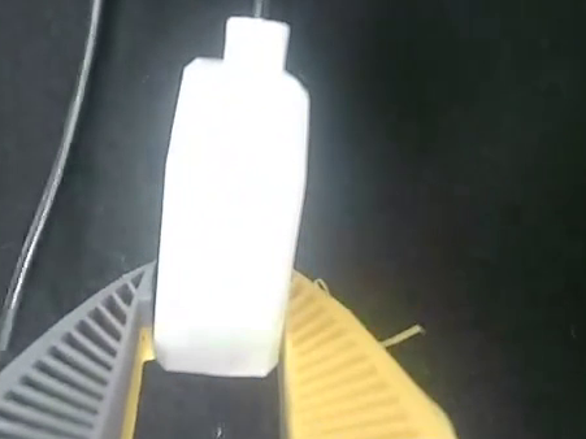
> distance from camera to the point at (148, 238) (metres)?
0.153 m
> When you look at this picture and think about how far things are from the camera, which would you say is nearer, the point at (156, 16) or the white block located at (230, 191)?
The white block located at (230, 191)
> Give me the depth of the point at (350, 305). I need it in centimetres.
16.3 cm
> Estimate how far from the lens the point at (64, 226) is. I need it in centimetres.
15.0 cm
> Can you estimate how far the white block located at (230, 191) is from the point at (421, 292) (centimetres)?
8.5 cm
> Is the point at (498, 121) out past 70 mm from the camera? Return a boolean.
True
